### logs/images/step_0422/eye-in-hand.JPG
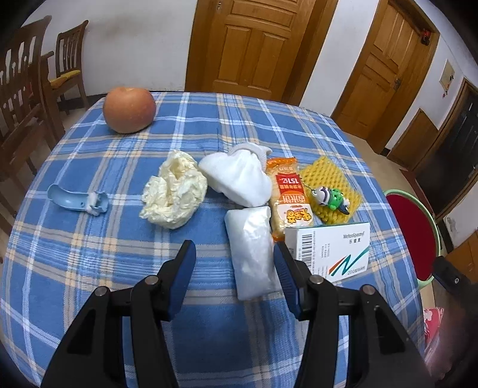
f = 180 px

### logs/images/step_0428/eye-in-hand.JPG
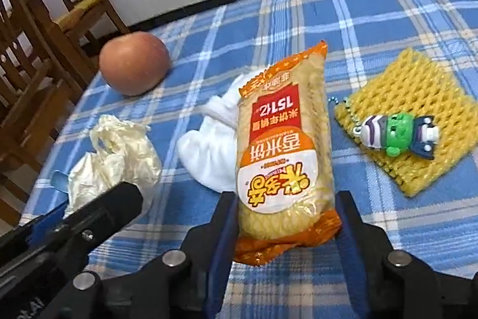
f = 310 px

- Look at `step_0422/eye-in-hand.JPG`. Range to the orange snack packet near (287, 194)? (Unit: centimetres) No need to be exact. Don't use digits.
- sixteen centimetres
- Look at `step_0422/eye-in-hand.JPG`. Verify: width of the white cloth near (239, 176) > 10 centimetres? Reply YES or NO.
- NO
